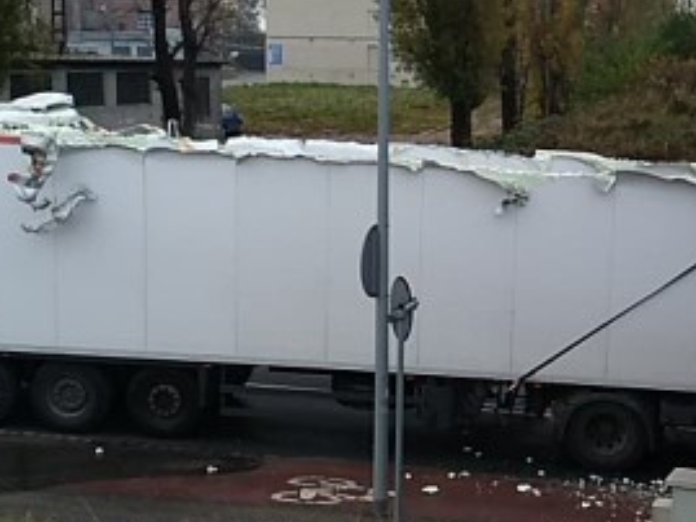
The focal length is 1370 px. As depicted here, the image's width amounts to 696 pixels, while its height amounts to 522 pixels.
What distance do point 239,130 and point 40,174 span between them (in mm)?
38445

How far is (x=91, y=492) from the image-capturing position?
581 inches

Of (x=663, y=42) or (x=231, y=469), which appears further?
(x=663, y=42)

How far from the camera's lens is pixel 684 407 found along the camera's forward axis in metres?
15.2

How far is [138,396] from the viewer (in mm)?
17058

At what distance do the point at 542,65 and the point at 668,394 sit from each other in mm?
24814

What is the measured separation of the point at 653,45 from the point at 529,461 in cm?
2303

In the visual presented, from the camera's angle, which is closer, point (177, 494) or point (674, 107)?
point (177, 494)

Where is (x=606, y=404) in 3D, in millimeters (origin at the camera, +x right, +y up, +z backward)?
(2920, -1622, -15291)

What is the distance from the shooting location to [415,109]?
6832cm

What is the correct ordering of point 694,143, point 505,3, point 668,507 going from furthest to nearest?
1. point 505,3
2. point 694,143
3. point 668,507

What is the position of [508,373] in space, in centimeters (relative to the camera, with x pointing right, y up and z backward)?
(183, -128, -1549)

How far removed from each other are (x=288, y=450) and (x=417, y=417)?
5.35 feet

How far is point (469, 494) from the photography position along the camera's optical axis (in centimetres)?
1457

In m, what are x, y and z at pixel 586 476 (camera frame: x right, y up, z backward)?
(2.67, -2.43, -15.25)

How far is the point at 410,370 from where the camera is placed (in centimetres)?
1577

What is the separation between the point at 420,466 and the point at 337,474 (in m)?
1.00

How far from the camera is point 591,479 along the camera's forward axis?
15.1 metres

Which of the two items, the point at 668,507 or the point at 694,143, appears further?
the point at 694,143

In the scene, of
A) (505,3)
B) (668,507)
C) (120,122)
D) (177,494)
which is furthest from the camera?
(120,122)

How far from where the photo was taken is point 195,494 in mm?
14622

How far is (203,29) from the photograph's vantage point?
4303 cm

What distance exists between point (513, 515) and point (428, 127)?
46.0 meters
